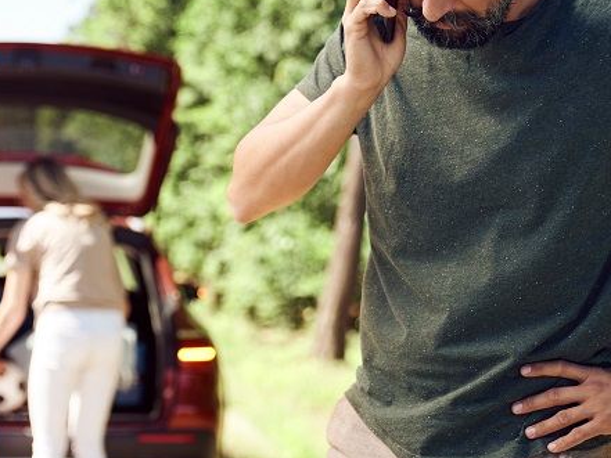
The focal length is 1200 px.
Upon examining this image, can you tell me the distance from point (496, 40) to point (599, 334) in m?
0.48

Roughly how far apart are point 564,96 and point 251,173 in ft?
1.64

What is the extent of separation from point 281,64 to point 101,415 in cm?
1139

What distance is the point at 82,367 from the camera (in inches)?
219

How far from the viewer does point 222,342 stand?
50.3 ft

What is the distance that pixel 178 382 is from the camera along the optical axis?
592 centimetres

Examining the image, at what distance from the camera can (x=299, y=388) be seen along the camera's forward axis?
10962mm

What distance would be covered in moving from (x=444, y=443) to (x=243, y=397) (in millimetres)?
9029

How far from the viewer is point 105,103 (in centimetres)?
658

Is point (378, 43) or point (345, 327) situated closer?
point (378, 43)

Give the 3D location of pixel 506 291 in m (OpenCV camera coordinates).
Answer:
(0.31, 0.10, 1.88)

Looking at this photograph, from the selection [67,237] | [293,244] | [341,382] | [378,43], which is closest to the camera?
[378,43]

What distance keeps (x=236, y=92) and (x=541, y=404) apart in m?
15.9

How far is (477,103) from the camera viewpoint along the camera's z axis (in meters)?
1.88

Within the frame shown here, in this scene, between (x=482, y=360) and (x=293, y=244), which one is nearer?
(x=482, y=360)

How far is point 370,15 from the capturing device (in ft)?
5.98

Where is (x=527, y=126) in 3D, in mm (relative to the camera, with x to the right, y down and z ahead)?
(331, -153, 1847)

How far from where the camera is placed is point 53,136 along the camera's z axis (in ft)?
22.0

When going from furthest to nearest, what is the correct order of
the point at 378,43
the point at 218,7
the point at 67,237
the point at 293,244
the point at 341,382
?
the point at 218,7, the point at 293,244, the point at 341,382, the point at 67,237, the point at 378,43

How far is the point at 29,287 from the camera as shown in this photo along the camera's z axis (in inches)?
227

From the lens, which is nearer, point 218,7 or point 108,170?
point 108,170

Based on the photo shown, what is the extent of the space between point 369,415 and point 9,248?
13.0 ft

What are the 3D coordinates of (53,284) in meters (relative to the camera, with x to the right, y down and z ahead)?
(-1.19, 0.26, 5.57)
